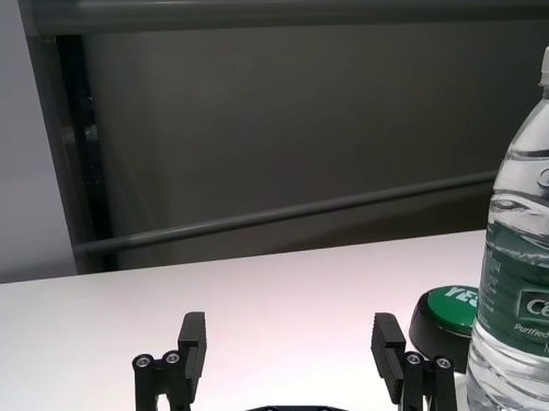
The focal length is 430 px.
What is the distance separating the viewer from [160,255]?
3.039 feet

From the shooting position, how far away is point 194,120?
2.816ft

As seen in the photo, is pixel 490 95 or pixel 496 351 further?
pixel 490 95

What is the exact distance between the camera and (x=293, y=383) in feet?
0.972

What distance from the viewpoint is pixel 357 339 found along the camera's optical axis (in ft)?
1.132

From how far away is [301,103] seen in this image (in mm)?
918

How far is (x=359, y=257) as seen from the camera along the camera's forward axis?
19.23 inches

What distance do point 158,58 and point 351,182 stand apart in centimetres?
50.4

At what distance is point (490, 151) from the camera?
1.118m

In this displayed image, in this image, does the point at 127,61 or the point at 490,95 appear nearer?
the point at 127,61

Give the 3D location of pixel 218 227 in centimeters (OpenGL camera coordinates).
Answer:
(-9.9, -3.9, -75.5)

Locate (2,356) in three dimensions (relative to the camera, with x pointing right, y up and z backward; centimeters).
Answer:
(-21.9, -12.2, -33.7)

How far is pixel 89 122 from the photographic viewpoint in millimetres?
817

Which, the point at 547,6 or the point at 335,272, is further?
the point at 547,6

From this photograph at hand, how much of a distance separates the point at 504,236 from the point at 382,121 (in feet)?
2.637

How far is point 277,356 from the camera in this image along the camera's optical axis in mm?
328

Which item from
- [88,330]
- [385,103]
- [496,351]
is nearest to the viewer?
[496,351]

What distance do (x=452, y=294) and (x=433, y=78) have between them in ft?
2.628

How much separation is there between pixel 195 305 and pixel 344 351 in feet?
0.498

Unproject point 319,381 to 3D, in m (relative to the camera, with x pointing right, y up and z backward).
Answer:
(0.031, -0.122, -0.297)

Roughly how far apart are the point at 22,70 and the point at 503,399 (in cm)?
50.3

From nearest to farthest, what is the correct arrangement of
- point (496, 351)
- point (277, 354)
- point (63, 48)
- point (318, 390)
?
point (496, 351)
point (318, 390)
point (277, 354)
point (63, 48)

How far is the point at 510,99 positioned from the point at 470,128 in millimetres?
128
